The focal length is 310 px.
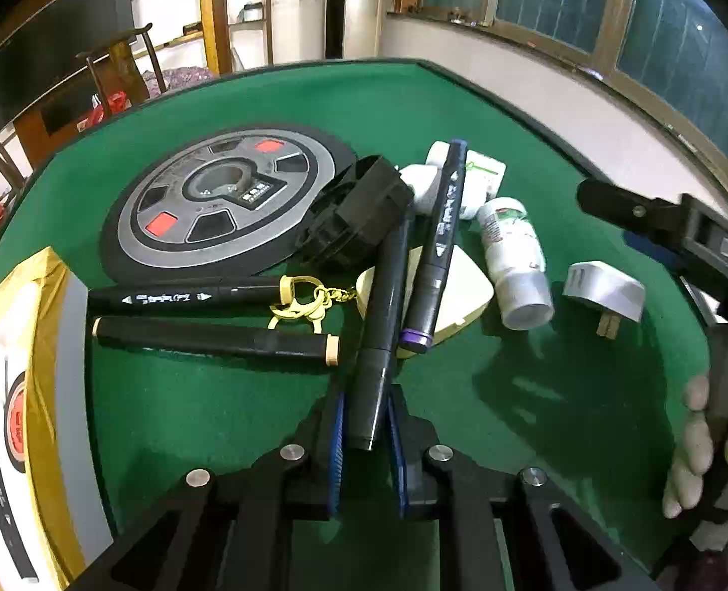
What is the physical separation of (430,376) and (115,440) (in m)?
0.17

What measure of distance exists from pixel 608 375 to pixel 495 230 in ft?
0.40

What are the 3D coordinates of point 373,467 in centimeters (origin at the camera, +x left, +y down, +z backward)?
(-0.4, 7.4, -11.8)

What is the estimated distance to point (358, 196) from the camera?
14.4 centimetres

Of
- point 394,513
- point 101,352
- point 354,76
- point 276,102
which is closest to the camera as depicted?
point 394,513

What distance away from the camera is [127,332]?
0.14 meters

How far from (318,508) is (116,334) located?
0.514ft

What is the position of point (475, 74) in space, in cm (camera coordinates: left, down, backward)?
(-52.2, -105.1, -111.1)

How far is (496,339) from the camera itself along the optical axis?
0.516 feet

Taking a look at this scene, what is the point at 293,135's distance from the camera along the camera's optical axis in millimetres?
279

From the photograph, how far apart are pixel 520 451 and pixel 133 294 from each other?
0.757 ft

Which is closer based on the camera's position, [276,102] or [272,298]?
[272,298]

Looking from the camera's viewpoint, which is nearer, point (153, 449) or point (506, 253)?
point (153, 449)

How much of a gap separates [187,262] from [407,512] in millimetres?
185

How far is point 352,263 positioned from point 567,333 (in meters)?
0.14

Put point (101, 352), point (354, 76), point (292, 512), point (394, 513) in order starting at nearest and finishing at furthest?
1. point (292, 512)
2. point (394, 513)
3. point (101, 352)
4. point (354, 76)

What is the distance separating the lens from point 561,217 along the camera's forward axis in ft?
0.76

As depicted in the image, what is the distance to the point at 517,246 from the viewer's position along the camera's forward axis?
163 millimetres

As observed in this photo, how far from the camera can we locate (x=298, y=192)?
0.22m

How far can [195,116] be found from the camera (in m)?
0.33

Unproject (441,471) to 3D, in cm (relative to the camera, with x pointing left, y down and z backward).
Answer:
(-2.0, 4.5, -6.8)

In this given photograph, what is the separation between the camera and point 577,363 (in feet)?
0.49

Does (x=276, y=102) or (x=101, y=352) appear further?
(x=276, y=102)
